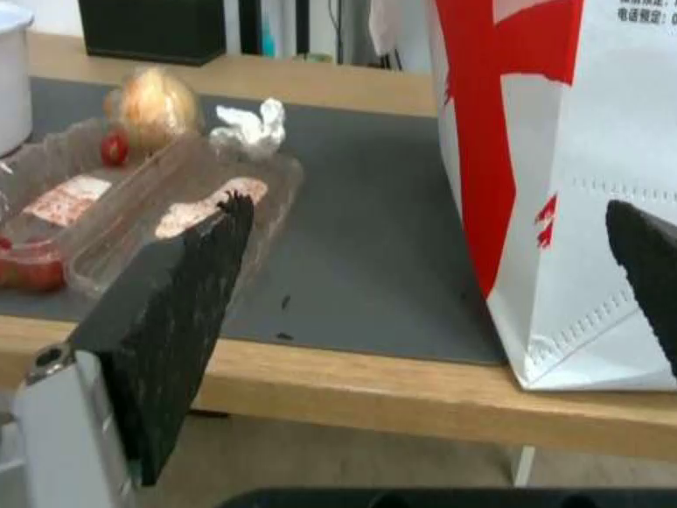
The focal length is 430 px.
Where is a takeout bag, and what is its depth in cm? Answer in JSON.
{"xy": [624, 38], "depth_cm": 20.1}
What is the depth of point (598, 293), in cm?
23.5
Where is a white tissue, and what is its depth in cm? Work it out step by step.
Location: (256, 134)
Opposite edges: (210, 136), (284, 125)
Apparent size = √((284 − 210)² + (136 − 125)²) = 75 px
Physical size ≈ 8.1 cm
Depth = focal length × physical size / apparent size = 430 × 8.1 / 75 = 46.4 cm
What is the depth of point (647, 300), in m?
0.10
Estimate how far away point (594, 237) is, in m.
0.23
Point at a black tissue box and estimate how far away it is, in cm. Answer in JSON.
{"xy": [169, 23], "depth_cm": 76.5}
